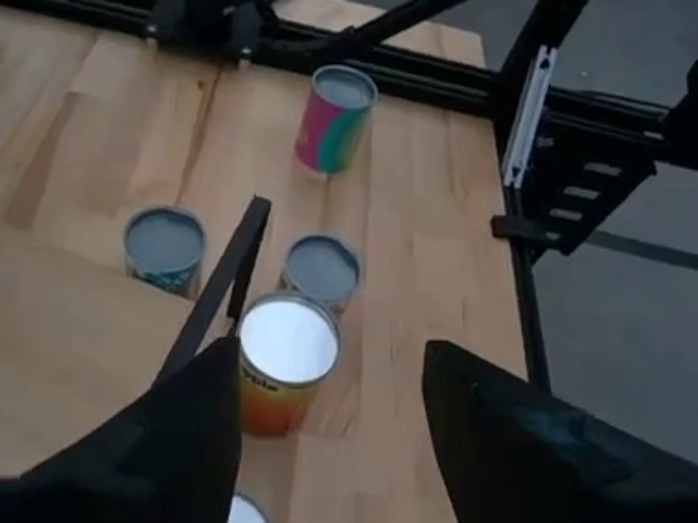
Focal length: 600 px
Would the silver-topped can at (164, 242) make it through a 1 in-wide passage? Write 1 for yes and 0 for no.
0
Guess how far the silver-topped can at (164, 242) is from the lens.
Roughly 18 in.
